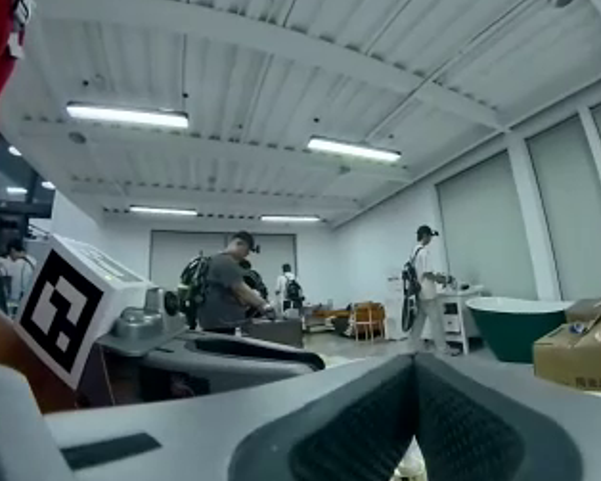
What's the distance from my viewpoint to pixel <402, 79>?
=> about 2.3 m
What distance is pixel <445, 52> from the camera at?
=> about 2.0 m
Tell me the distance from the viewpoint to pixel <525, 83>.
=> about 2.2 m
I'm trying to tell which is farther from the camera, pixel <370, 73> or pixel <175, 83>.
=> pixel <175, 83>
closer to camera: pixel <439, 68> or pixel <182, 177>?
=> pixel <439, 68>
